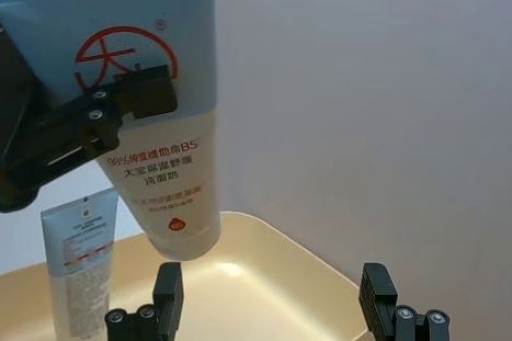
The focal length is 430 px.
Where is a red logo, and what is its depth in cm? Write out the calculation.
Pixel: (146, 48)
Edge pixels: (75, 60), (170, 49)
Apparent size = √((170 − 75)² + (60 − 49)²) = 96 px
Real size ≈ 3.4 cm
Depth = focal length × real size / apparent size = 430 × 3.4 / 96 = 15.2 cm
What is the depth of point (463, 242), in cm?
37.8
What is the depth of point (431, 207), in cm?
39.3
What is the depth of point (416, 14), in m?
0.367
